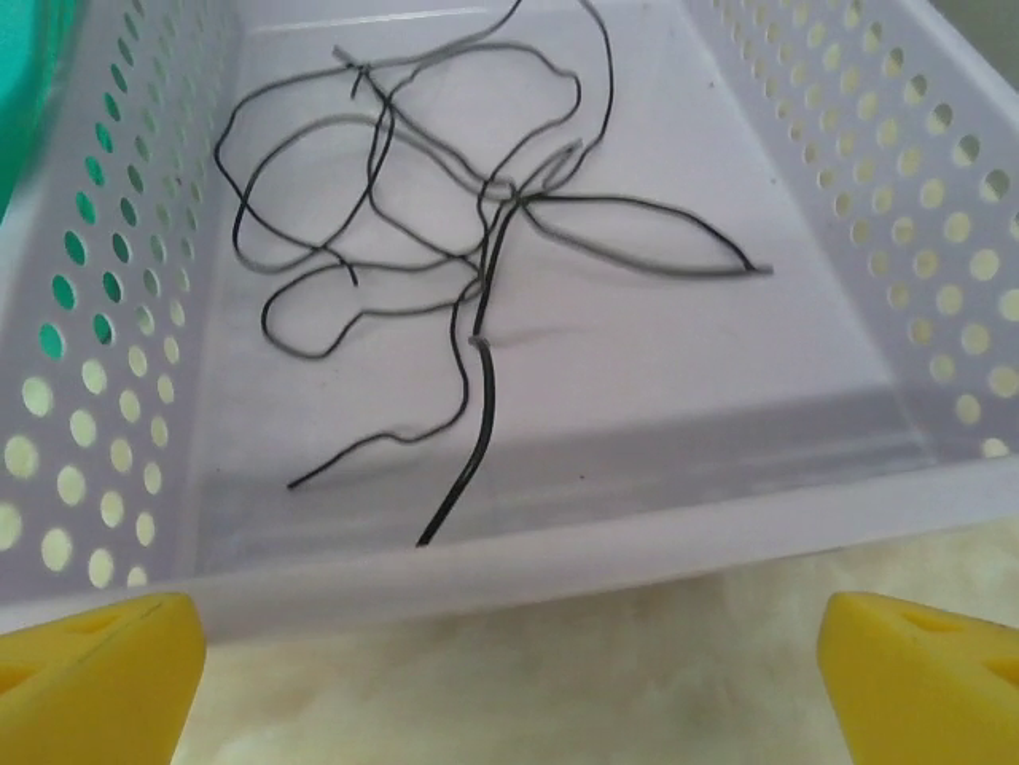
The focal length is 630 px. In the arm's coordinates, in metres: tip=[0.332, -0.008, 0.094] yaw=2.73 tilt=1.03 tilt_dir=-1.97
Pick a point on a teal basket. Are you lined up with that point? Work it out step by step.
Teal basket: pixel (40, 27)
Going straight down, the gripper lands at: (518, 700)
Error right in the image ~ -0.108 m
Error up in the image ~ 0.127 m
Image right, in the arm's axes = (cos(yaw), sin(yaw)) = (cos(2.73), sin(2.73)) = (-0.916, 0.400)
Image up, in the arm's axes = (-sin(yaw), cos(yaw)) = (-0.400, -0.916)
Move = error right * image right + error up * image up = -0.108 * (-0.916, 0.400) + 0.127 * (-0.400, -0.916) = (0.048, -0.160) m
Target = tip + move = (0.332, -0.008) + (0.048, -0.160) = (0.380, -0.168) m
Distance to move = sqrt(0.048**2 + (-0.160)**2) = 0.167 m
Lined up (within 0.02 m)? 0.167 >= 0.02, so no
